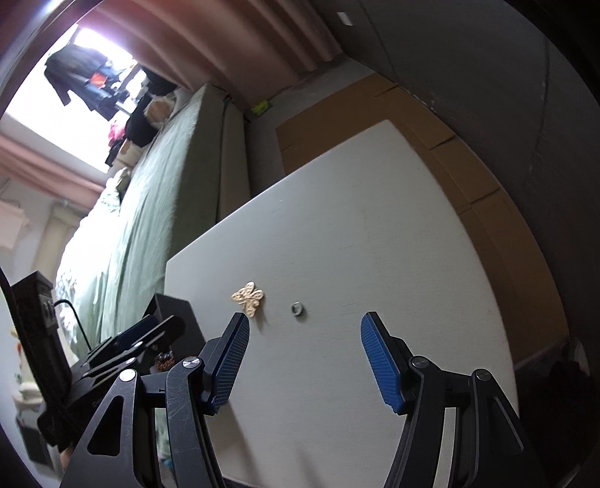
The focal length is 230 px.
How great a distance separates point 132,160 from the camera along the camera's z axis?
1.362 meters

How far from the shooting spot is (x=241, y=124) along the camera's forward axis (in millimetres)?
1165

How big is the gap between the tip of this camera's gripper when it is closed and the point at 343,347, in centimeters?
6.5

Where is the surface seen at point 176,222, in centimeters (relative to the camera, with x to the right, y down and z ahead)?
(-30.2, -8.6, 48.9)

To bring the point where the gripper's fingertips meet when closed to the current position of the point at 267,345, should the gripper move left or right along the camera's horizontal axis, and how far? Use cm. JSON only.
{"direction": "left", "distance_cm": 3.7}

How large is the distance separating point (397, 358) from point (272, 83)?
1.599m

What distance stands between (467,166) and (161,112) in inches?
70.44

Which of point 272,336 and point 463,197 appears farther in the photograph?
point 463,197

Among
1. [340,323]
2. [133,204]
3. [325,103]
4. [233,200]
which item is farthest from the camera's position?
[325,103]

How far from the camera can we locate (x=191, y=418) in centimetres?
4.8

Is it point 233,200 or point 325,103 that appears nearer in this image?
point 233,200

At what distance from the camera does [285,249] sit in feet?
0.785

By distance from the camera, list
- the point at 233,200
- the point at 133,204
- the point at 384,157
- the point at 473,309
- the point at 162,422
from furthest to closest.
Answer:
the point at 133,204 → the point at 233,200 → the point at 162,422 → the point at 384,157 → the point at 473,309

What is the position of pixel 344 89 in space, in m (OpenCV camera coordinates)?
(0.213, -0.886, 0.972)

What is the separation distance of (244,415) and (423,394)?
0.707ft

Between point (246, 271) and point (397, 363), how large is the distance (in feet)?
0.708

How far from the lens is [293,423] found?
170 mm

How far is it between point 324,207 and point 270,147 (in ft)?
3.420

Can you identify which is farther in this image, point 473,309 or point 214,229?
point 214,229

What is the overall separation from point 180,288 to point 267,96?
144.9cm

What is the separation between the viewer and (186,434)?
43mm

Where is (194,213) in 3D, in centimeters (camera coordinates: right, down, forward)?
(-28.7, -11.8, 55.6)

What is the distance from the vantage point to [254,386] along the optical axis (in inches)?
8.13

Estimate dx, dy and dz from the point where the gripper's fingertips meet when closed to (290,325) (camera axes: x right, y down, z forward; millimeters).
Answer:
(-14, 26, 79)

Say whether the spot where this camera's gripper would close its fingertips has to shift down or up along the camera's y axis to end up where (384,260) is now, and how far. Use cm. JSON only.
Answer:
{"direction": "up", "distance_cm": 3.5}

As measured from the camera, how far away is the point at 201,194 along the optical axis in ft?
2.008

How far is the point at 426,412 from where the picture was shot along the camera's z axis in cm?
4.7
